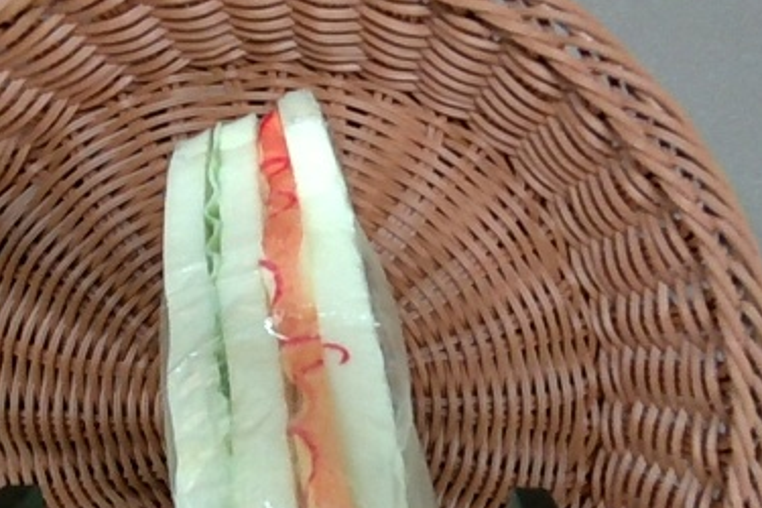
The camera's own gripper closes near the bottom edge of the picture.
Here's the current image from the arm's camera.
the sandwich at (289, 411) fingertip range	1.9 centimeters
